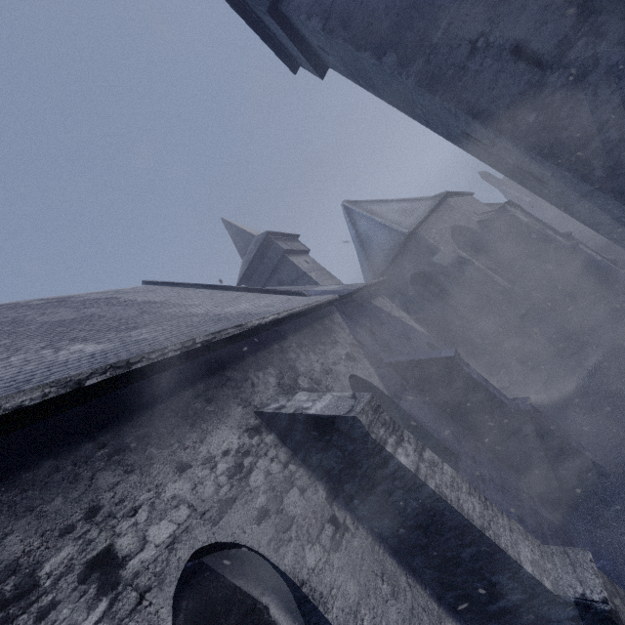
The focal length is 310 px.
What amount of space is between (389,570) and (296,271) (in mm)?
17484

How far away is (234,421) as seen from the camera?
162 inches

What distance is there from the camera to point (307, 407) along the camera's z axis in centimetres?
419

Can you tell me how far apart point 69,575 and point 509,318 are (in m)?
14.1

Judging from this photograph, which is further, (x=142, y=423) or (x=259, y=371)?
(x=259, y=371)

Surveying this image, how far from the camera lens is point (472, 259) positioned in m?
13.3

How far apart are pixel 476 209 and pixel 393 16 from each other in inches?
449

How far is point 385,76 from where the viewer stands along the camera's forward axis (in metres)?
8.61

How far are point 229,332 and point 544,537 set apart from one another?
6.89 metres

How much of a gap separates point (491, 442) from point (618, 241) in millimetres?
6766

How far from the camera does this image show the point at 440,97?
296 inches

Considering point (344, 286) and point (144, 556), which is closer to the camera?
point (144, 556)

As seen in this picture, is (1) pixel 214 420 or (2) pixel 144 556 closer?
(2) pixel 144 556

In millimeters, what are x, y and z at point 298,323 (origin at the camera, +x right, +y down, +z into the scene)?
(-323, 256, 7137)

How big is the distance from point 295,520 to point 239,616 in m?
0.92

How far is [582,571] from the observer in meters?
3.28

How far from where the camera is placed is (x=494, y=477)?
6543mm

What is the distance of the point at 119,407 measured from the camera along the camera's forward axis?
3439 millimetres

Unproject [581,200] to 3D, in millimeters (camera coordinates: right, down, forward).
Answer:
(6585, -2737, 7648)

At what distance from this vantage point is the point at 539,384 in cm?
1195

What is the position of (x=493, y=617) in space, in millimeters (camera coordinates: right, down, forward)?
(2018, 3399, 3480)

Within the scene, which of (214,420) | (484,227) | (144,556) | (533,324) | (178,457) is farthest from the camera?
(484,227)

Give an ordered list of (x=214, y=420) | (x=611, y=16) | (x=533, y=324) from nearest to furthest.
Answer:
(x=214, y=420), (x=611, y=16), (x=533, y=324)
